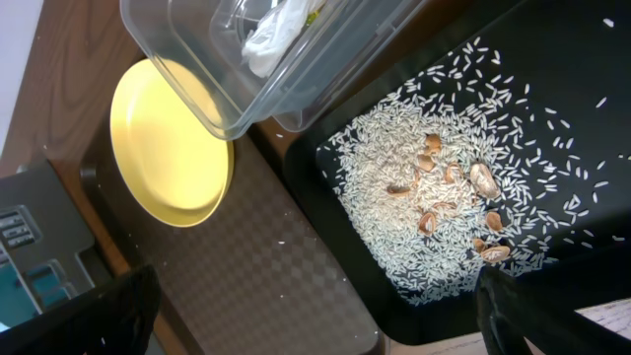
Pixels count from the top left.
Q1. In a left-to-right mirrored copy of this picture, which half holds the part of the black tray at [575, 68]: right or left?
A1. left

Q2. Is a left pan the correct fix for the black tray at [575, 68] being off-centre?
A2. no

